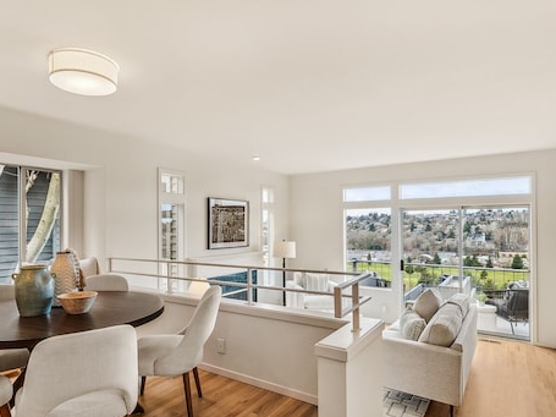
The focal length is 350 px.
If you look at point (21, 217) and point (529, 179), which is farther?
point (529, 179)

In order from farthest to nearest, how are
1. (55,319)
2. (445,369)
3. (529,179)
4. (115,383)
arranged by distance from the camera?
1. (529,179)
2. (445,369)
3. (55,319)
4. (115,383)

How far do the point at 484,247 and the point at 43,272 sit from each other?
229 inches

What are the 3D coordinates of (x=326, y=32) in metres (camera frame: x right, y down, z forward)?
(0.25, -0.96, 1.99)

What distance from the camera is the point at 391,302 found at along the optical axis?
626 cm

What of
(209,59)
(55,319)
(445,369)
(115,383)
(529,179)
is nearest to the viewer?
(115,383)

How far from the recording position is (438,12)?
6.11ft

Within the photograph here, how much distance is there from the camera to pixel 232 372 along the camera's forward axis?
297 cm

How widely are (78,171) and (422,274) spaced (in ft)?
17.7

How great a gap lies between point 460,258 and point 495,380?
85.2 inches

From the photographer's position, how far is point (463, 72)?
8.47ft

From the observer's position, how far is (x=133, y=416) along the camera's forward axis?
232 centimetres

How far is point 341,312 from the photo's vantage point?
7.96 ft

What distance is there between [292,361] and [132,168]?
2.85 metres

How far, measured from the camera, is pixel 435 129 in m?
3.98

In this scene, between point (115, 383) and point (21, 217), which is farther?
point (21, 217)

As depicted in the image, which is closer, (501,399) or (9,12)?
(9,12)

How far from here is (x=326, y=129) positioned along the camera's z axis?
12.8 feet

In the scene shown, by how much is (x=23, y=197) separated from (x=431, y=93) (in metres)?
4.10

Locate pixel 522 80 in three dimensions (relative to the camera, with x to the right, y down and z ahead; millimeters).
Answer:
(1718, -911, 2742)

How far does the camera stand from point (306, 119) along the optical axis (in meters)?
3.57

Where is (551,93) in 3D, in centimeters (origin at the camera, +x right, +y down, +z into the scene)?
(211, -89, 303)

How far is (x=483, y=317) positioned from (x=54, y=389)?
5.94 meters
